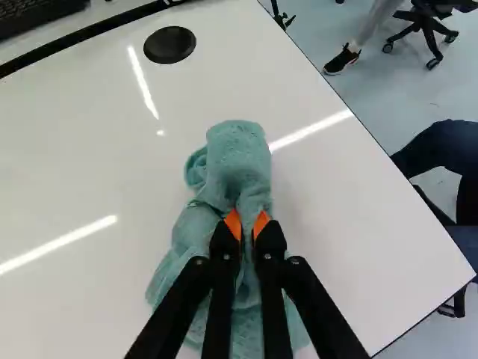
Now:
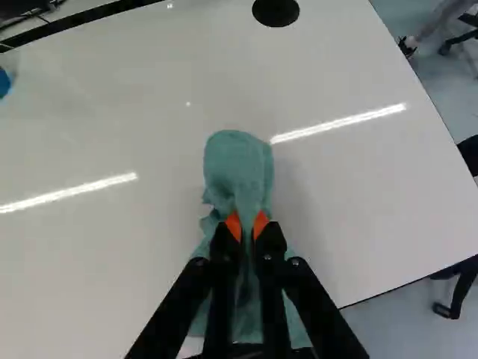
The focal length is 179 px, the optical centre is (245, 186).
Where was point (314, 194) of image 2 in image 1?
hidden
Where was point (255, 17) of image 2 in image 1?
[147, 56]
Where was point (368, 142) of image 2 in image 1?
[286, 179]
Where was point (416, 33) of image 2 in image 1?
[356, 37]
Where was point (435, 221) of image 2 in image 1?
[383, 267]
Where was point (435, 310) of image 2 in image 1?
[440, 311]
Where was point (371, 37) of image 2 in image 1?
[277, 56]
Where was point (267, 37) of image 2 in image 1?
[161, 75]
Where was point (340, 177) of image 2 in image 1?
hidden
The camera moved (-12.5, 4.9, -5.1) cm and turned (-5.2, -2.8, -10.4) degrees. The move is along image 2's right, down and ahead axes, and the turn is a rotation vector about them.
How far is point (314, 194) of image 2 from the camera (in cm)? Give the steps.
In image 1: hidden, so can't triangulate
Depth by eye ≈ 25.8 cm
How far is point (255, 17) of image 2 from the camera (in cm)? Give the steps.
In image 1: (147, 56)
Lens distortion: small
With the camera's turn undone = (147, 56) rotated by (5.2, 2.8, 10.4) degrees = (179, 17)
Shift in x = 179 − 255 = -76 px
Pixels from centre = 179 − 245 = -66 px
Depth = (focal length × move right − pixels from centre × move ahead) / shift = (179 × (-12.5) − (-66) × (-5.1)) / (-76) = (-2237.5 − 336.6) / (-76) = -2574.1 / (-76) = 33.9 cm
